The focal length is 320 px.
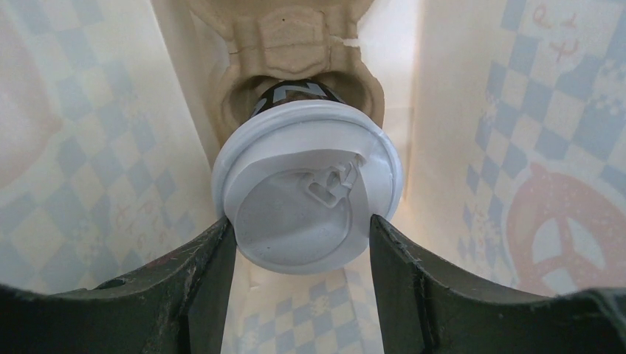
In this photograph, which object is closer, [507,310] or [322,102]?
[507,310]

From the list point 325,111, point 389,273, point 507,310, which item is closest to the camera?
point 507,310

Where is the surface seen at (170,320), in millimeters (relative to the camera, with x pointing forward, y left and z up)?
(71, 32, -32)

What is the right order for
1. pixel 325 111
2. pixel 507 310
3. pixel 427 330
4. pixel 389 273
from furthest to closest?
pixel 325 111
pixel 389 273
pixel 427 330
pixel 507 310

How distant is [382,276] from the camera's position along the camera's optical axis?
0.117 metres

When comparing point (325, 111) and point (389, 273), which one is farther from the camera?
point (325, 111)

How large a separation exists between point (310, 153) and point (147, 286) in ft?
0.242

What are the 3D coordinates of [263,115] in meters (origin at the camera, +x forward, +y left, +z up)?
(0.128, 0.020, 0.026)

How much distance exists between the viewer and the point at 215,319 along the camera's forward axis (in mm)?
105

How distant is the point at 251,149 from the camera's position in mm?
127

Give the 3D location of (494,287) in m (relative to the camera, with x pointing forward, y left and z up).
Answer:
(0.071, -0.041, -0.024)

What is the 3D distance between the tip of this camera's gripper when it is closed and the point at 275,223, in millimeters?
15

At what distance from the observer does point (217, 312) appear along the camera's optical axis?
4.17 inches

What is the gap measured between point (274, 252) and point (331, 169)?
47mm

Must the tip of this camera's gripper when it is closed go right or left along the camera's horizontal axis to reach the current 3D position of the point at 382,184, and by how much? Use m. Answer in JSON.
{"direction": "right", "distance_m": 0.035}

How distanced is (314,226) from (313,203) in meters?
0.012

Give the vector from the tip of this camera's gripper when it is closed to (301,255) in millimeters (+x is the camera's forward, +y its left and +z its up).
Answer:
(-2, 1, -15)

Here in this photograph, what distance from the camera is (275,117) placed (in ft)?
0.415

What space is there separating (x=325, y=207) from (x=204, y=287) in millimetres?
64

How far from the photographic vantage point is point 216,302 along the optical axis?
105 millimetres

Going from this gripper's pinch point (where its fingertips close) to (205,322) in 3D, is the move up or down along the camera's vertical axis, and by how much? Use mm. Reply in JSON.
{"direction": "down", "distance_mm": 22}

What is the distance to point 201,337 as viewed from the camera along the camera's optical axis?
91 millimetres

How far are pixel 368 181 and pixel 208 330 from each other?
0.082 m

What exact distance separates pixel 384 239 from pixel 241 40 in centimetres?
13.1

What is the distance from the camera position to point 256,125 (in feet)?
0.416

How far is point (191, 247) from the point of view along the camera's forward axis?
4.01 inches
